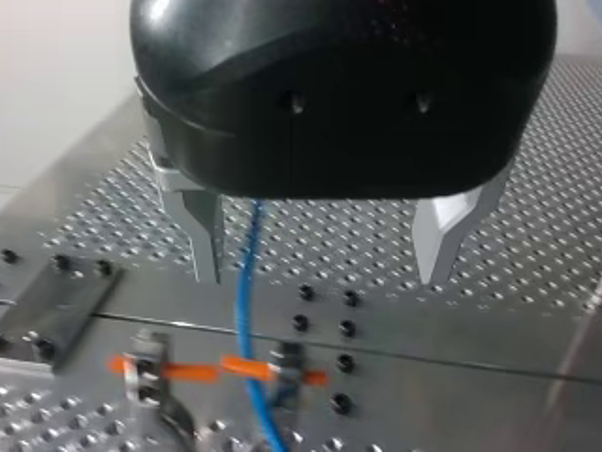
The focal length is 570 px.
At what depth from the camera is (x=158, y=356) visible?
4.09 inches

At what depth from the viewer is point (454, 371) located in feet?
1.089

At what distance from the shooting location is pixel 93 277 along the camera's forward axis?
0.379 m

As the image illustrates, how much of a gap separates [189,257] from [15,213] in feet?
0.500

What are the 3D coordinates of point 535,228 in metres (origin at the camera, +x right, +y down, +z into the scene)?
(0.189, 0.003, 0.473)

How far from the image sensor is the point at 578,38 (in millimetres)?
1116

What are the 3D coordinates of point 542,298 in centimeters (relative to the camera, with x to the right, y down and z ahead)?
(16.4, 4.9, 39.6)

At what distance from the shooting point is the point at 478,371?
0.333 m

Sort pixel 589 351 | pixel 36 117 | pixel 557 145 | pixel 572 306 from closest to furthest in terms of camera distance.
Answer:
pixel 589 351 → pixel 572 306 → pixel 557 145 → pixel 36 117

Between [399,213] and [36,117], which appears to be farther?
[36,117]

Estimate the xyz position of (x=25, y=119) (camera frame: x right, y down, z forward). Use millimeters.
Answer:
(-788, -304, 1621)

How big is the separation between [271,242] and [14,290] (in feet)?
0.596

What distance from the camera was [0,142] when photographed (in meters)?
1.670

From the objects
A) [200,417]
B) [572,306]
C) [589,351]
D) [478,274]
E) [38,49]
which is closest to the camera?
[200,417]

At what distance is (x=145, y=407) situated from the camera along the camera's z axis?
0.359ft

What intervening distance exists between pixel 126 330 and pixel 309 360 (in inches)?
4.45

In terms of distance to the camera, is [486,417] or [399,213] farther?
[399,213]

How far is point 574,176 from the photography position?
55.8 cm

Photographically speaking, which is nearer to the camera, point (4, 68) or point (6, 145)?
point (4, 68)

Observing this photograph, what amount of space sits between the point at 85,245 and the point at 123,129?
8.63 inches

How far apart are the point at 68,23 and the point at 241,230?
4.115ft

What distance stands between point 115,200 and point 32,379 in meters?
0.199

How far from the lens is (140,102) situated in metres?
0.664
